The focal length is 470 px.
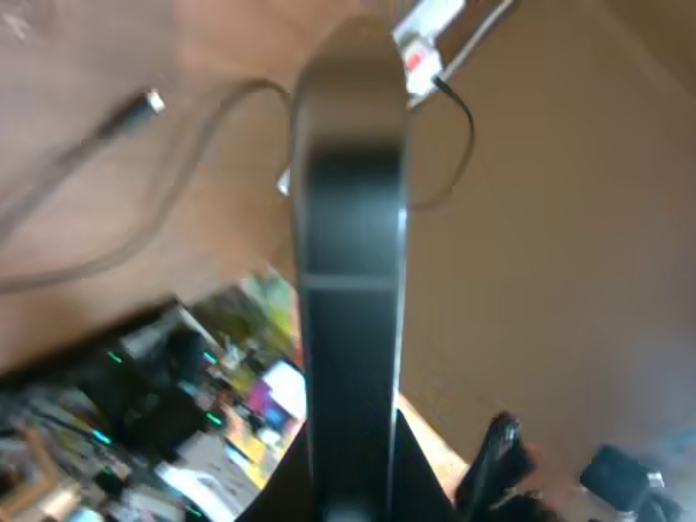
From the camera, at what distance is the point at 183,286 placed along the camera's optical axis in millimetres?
651

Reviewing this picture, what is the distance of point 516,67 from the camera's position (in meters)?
0.812

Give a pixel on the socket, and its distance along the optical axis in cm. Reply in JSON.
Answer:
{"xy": [424, 23], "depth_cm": 47.1}

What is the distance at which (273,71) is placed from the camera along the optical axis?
36.8 cm

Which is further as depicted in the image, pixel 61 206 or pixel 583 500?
pixel 583 500

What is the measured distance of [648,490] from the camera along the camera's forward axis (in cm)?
32.1

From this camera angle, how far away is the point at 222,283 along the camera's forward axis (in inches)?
31.85

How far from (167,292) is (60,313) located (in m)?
0.191

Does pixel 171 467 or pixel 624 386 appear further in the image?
pixel 624 386

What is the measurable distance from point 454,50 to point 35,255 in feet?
2.133

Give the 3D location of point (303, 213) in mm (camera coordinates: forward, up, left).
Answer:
(46, 5, 4)

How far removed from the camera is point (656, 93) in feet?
2.423

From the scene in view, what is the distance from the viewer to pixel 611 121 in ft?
2.527

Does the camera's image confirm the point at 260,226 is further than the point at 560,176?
No

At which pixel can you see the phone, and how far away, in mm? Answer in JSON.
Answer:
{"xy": [348, 261], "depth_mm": 48}

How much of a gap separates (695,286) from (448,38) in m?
0.588

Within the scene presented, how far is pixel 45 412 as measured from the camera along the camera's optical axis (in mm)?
497

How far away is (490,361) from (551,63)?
0.561 meters

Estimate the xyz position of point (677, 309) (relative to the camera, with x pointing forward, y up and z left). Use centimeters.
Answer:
(79.6, -8.5, -57.4)
